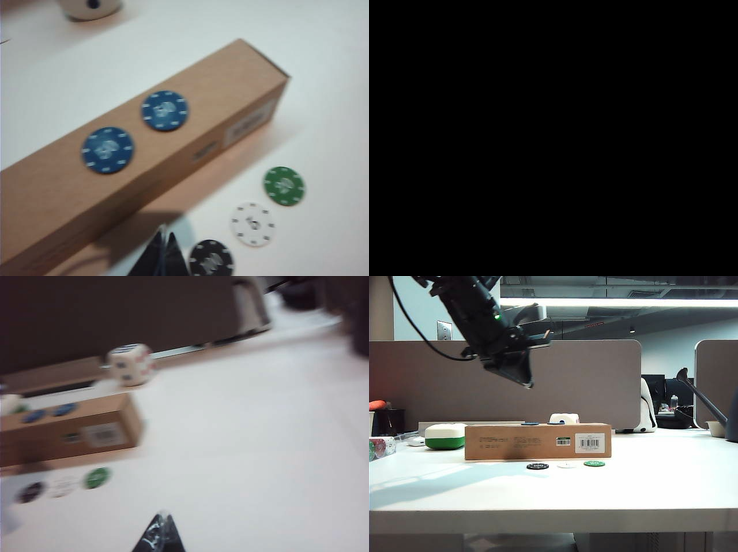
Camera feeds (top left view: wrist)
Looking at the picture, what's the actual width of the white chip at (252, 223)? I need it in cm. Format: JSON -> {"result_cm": 3.9}
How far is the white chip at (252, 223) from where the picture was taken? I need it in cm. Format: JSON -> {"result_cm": 23.9}
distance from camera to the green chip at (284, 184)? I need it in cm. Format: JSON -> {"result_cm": 25.5}
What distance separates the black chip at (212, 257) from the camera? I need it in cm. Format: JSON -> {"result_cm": 22.7}
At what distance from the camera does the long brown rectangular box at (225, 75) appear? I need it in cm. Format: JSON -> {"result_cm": 23.3}
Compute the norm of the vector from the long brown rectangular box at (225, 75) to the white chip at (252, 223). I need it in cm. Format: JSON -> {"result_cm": 13.6}
